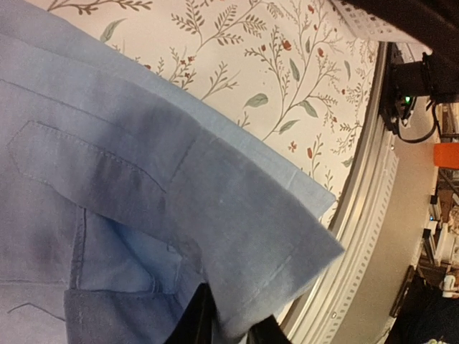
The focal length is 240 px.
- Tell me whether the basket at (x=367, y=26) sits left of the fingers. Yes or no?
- No
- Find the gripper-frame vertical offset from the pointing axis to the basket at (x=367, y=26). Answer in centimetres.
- Up by 15.0 cm
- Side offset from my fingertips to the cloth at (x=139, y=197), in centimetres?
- Left by 5.2 cm
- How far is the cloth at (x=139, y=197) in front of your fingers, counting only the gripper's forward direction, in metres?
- 0.053 m
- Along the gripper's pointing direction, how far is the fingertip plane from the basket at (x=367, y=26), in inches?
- 9.7 in
